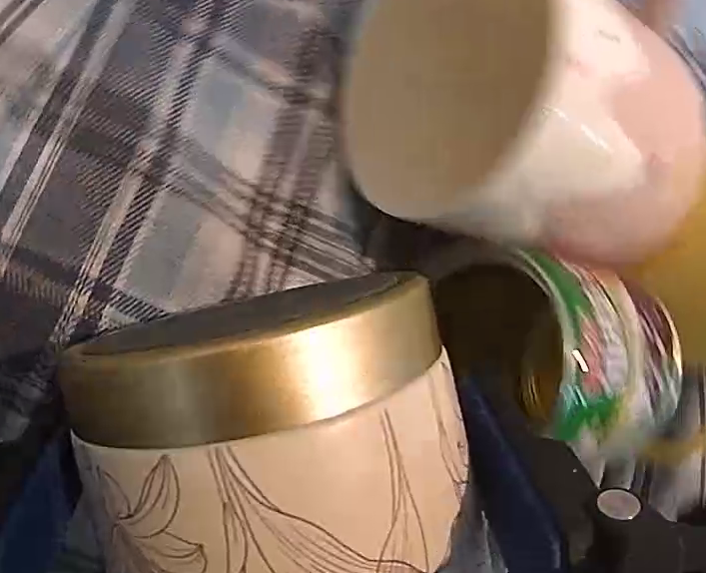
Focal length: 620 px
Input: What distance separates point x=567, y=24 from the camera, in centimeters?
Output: 12.7
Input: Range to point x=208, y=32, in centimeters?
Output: 16.1
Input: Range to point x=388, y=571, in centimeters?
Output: 8.3
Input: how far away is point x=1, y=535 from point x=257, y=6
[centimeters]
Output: 15.9
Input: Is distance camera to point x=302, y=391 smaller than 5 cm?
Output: no
